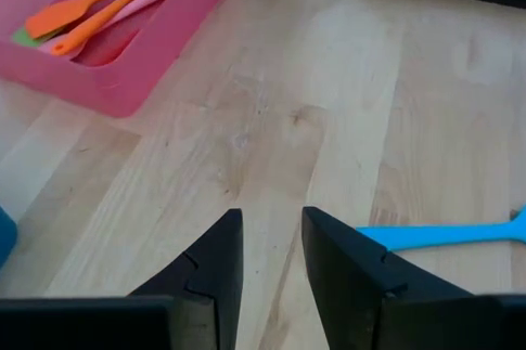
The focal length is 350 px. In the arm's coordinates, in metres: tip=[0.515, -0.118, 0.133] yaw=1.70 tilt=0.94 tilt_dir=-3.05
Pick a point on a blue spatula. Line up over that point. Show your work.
Blue spatula: at (473, 231)
Going straight down, the gripper lands at: (244, 306)
Gap right in the picture ≈ 0.156 m
Gap up in the picture ≈ 0.044 m
Picture right, in the arm's axes = (cos(yaw), sin(yaw)) = (cos(1.70), sin(1.70)) = (-0.129, 0.992)
Picture up, in the arm's axes = (-sin(yaw), cos(yaw)) = (-0.992, -0.129)
Move = gap right * picture right + gap up * picture up = 0.156 * (-0.129, 0.992) + 0.044 * (-0.992, -0.129) = (-0.064, 0.149) m
Goal = tip + move = (0.515, -0.118) + (-0.064, 0.149) = (0.451, 0.031) m
Length of the move = sqrt((-0.064)^2 + 0.149^2) = 0.162 m
Lined up before moving (within 0.02 m)? 0.162 >= 0.02, so no
